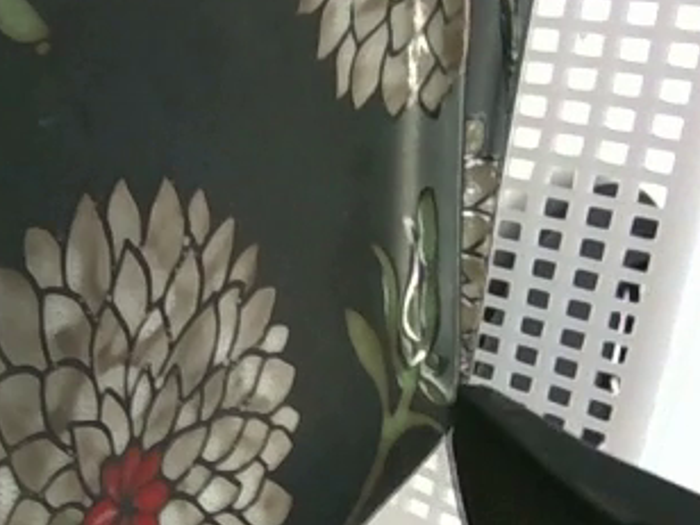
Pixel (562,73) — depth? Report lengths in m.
Seen from the camera, pixel (562,73) lies at a depth of 0.289m.
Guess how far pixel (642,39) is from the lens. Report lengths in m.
The photo places pixel (642,39) at a depth of 0.275m.
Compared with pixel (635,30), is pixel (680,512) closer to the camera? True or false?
true
